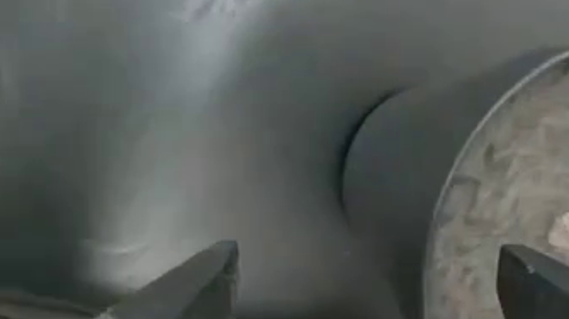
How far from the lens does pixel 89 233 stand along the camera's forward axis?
21.4 centimetres

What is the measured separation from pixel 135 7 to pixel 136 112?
0.121ft

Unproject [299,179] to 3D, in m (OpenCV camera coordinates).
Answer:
(0.007, 0.008, 0.224)

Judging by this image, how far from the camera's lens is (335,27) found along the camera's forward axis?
0.685 feet

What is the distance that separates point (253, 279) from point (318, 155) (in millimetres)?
60

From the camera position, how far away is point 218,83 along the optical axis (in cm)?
20.7

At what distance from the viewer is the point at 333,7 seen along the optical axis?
206mm

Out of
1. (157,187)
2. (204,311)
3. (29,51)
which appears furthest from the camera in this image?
(157,187)

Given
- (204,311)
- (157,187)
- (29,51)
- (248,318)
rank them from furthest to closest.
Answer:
(248,318), (157,187), (29,51), (204,311)

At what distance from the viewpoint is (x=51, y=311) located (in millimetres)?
210

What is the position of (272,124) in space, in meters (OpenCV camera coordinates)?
(-0.004, -0.013, 0.215)

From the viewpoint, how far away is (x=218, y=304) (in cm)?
9.0

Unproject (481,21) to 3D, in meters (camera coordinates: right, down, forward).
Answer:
(0.080, -0.056, 0.219)

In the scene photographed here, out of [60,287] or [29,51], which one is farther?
[60,287]

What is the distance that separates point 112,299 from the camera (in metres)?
0.22

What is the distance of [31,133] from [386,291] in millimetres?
159

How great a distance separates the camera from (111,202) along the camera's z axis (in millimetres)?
212

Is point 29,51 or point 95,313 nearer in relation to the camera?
point 29,51

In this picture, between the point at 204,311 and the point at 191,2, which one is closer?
the point at 204,311

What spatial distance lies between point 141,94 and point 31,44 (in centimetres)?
3.9

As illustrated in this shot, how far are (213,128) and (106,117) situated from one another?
1.51 inches

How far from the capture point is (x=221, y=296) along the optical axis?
9.1 cm
